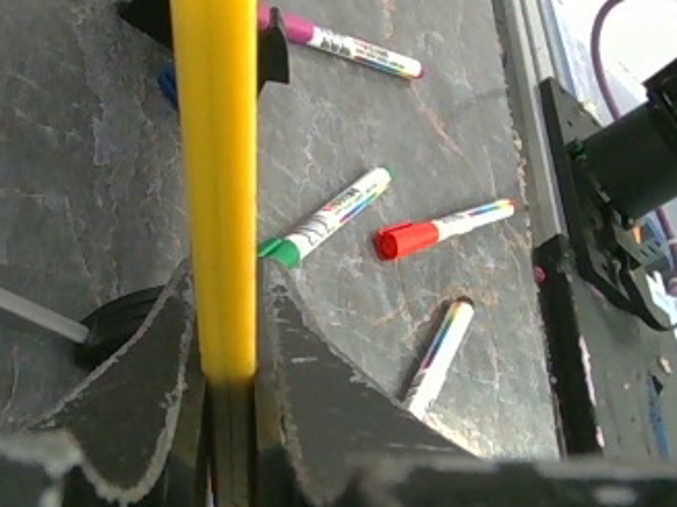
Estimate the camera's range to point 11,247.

24 centimetres

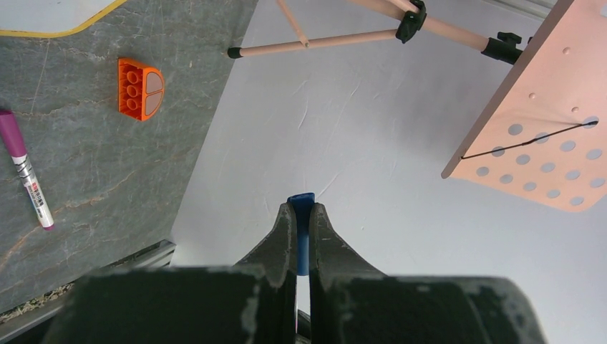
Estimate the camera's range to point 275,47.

54 centimetres

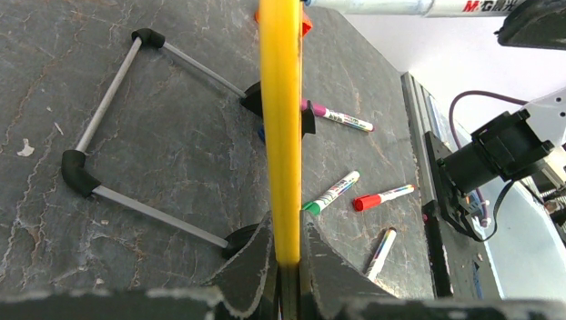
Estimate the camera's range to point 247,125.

34 centimetres

